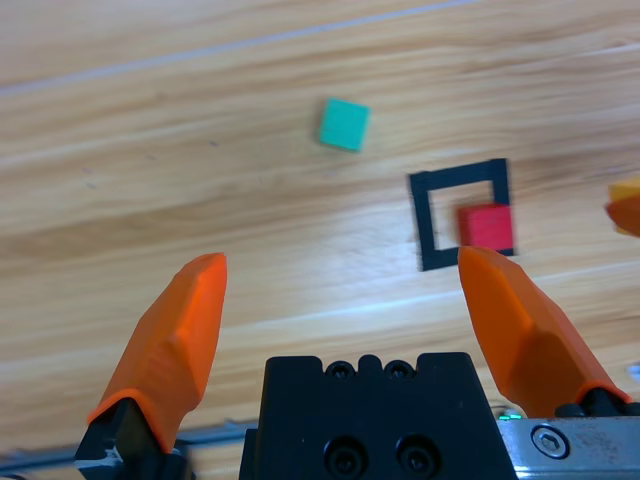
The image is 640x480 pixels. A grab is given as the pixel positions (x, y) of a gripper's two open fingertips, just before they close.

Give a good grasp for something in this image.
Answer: [[312, 122], [373, 136]]

